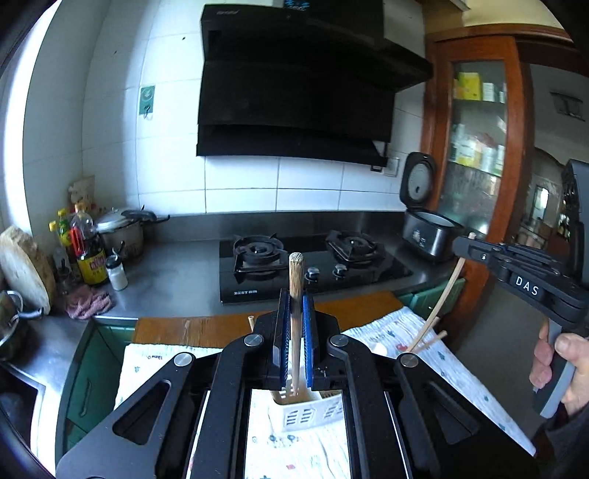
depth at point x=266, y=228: 106.4cm
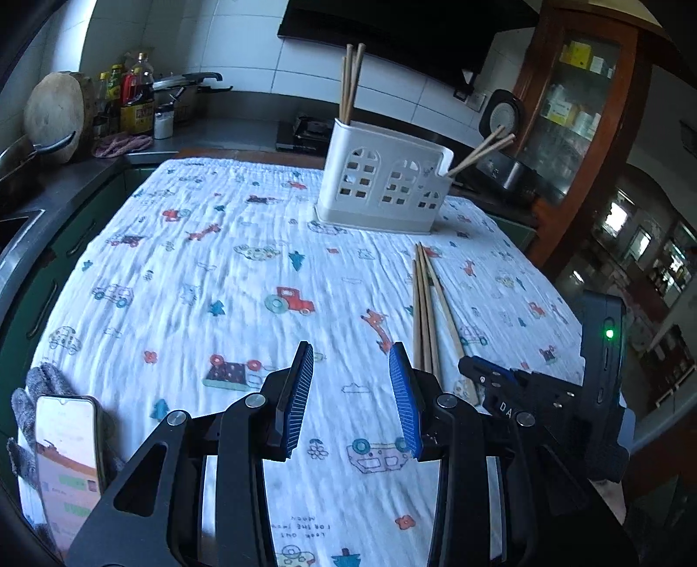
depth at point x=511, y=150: 111.6cm
